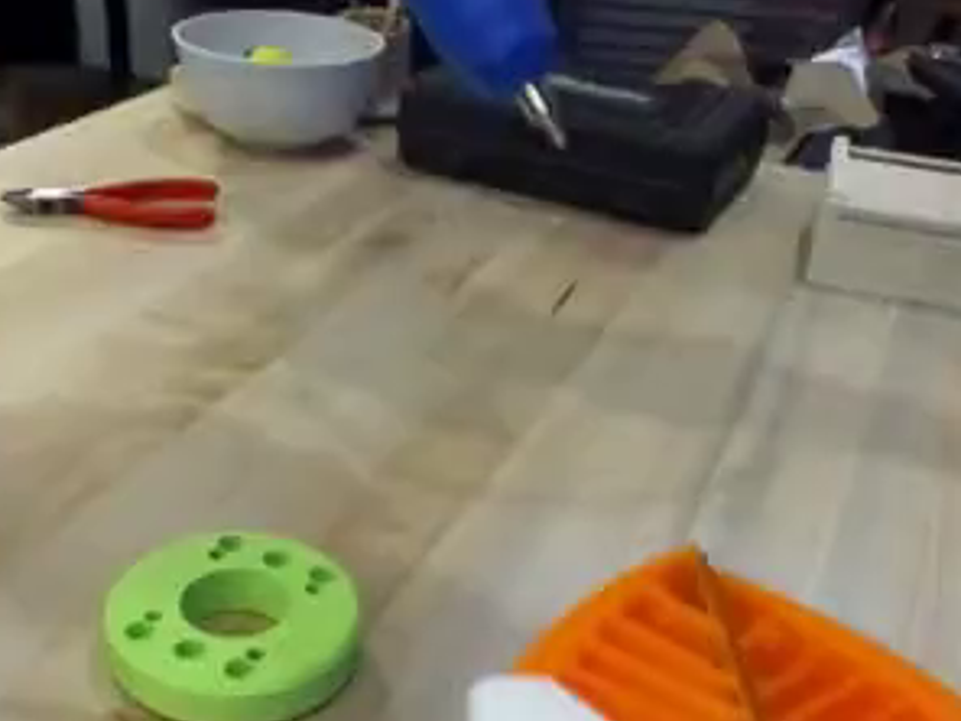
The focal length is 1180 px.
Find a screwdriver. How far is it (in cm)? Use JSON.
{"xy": [472, 8], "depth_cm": 42.0}
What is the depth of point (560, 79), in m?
0.855
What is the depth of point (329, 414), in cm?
56.2
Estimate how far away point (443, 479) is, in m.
0.521
